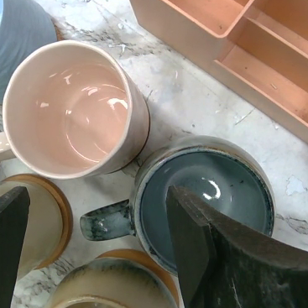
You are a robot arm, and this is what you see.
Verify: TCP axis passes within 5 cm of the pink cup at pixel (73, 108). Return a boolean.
False
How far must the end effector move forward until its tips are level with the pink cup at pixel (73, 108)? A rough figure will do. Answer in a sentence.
The axial distance from the jaws to the pink cup at pixel (73, 108) is 0.13 m.
